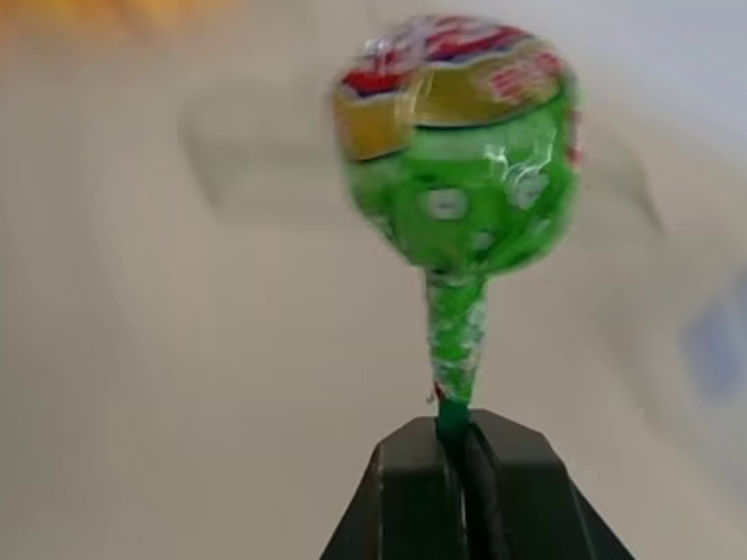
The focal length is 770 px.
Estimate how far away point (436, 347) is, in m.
0.098
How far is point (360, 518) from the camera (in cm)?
7.4
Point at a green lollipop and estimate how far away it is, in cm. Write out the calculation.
Position in the image: (458, 105)
Opposite edges: (391, 244), (575, 176)
Size in pixels = √((575 − 391)² + (244 − 176)²) = 196 px
Real size ≈ 2.4 cm
Depth = focal length × real size / size in pixels = 770 × 2.4 / 196 = 9.4 cm
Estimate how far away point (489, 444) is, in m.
0.084
